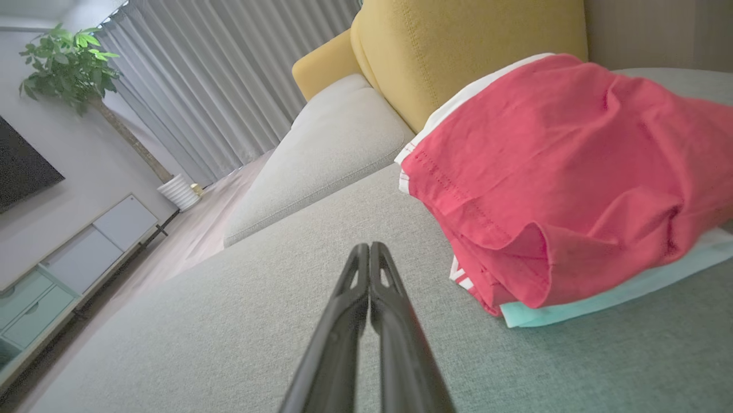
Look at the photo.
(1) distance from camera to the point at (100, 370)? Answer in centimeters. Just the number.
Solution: 36.6
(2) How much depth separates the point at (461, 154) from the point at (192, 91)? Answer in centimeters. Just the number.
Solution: 314.8
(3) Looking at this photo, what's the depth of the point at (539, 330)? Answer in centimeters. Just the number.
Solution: 15.7
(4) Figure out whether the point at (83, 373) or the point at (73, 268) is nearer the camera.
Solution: point at (83, 373)
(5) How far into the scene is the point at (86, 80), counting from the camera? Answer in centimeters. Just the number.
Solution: 251.4
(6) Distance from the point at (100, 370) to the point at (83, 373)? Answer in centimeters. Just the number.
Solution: 6.1
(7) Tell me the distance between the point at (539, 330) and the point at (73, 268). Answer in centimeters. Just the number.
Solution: 273.5
